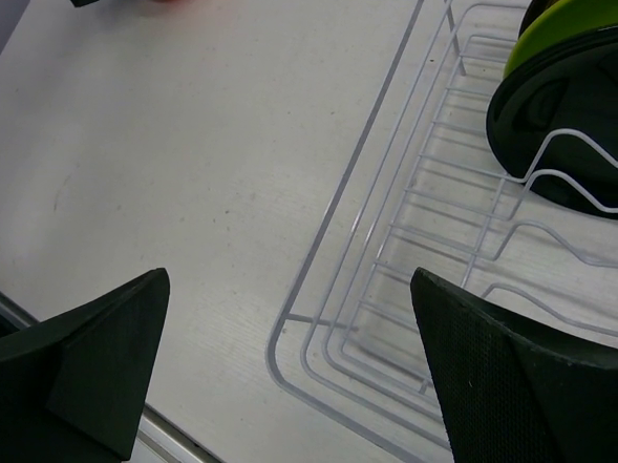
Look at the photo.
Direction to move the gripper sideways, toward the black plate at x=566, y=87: right.
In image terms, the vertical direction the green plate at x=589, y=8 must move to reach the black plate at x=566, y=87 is down.
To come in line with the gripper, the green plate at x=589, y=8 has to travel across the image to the left.
